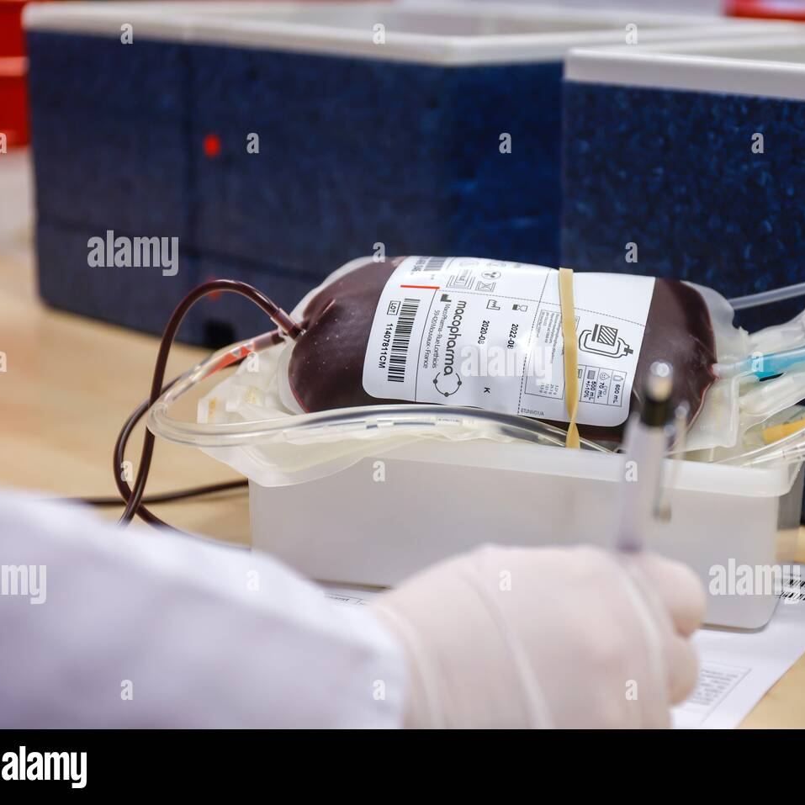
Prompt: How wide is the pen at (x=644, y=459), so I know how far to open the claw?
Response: 1.1 cm

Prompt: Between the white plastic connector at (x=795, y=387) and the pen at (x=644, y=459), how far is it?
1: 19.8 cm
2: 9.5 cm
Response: 1

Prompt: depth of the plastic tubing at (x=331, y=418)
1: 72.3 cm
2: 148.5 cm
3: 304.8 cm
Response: 1

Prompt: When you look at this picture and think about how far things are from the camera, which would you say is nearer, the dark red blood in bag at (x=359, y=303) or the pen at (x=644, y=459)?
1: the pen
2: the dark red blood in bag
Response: 1

